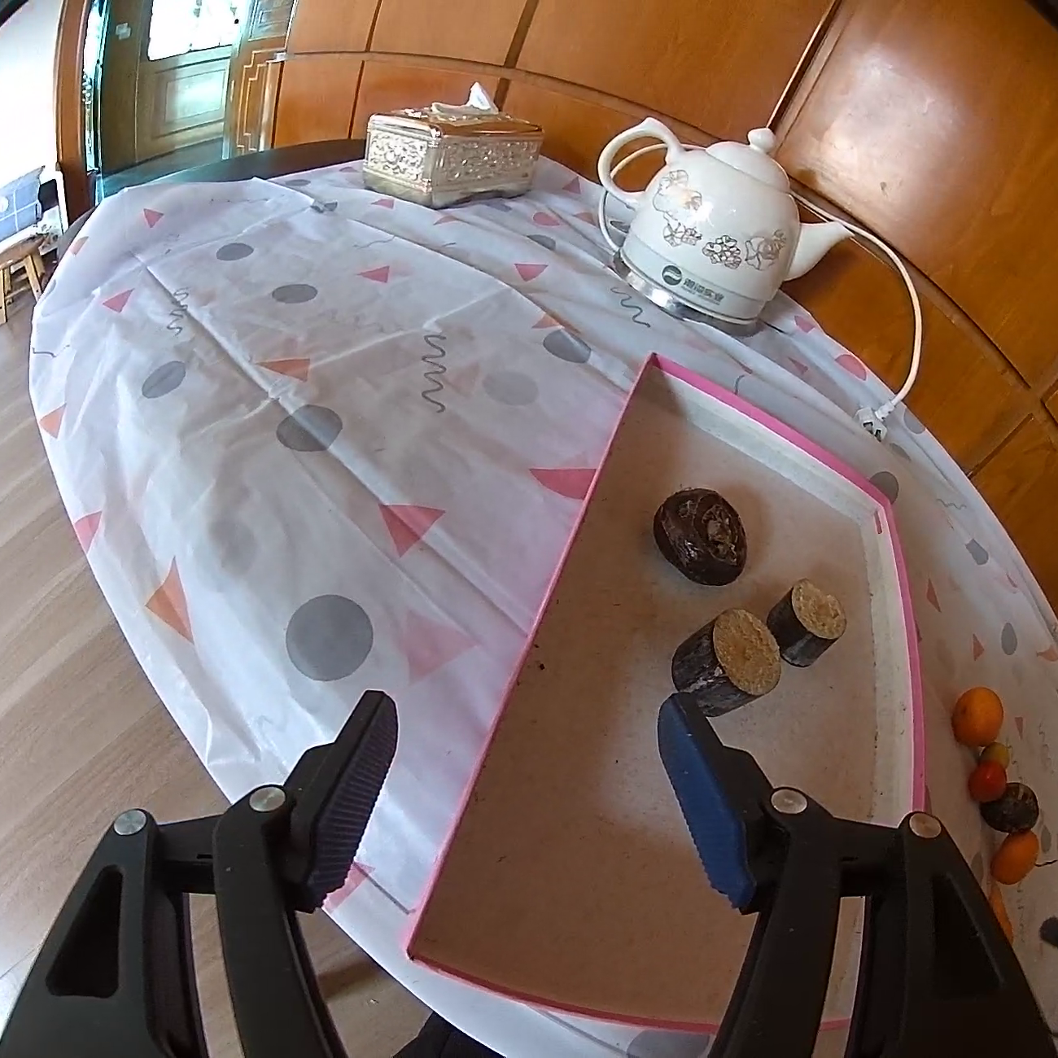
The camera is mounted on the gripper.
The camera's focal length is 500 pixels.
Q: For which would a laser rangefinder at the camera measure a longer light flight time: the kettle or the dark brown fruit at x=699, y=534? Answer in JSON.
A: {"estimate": "the kettle"}
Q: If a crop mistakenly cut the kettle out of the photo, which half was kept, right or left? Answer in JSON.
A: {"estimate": "left"}
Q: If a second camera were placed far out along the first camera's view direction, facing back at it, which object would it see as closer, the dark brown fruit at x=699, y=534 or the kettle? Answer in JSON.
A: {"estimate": "the kettle"}
